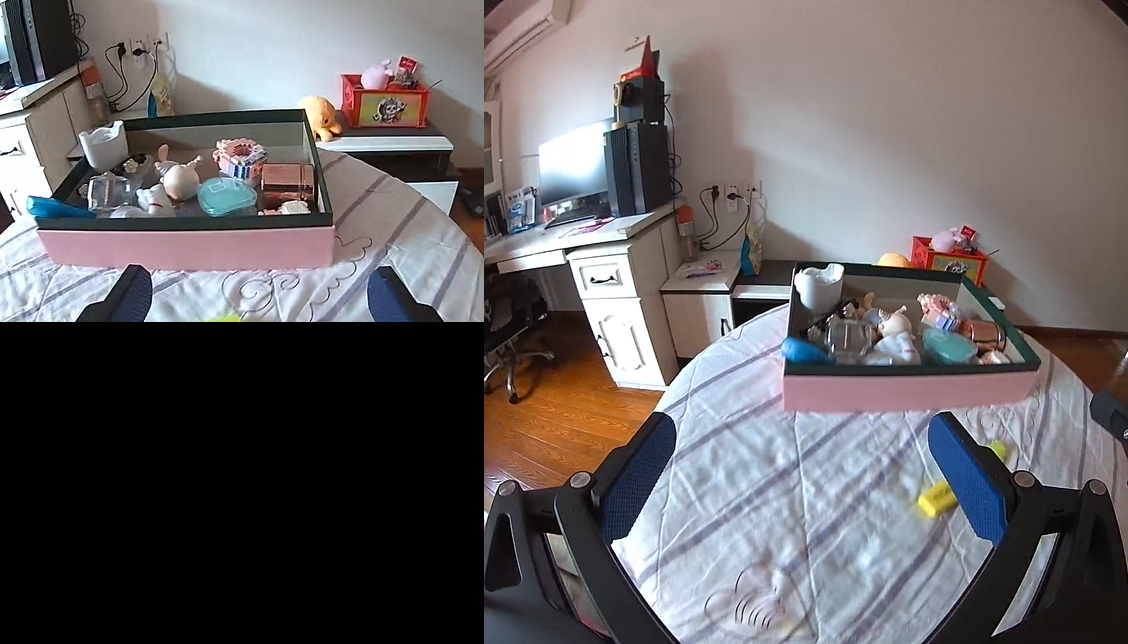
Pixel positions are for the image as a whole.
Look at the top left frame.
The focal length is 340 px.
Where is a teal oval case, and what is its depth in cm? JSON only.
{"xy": [226, 197], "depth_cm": 32.6}
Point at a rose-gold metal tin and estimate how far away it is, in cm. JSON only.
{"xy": [286, 182], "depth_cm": 33.6}
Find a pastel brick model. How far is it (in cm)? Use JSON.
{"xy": [241, 158], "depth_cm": 36.2}
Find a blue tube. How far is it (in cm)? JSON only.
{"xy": [58, 207], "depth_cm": 28.8}
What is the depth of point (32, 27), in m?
0.944
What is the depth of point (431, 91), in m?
1.388
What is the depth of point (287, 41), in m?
1.308
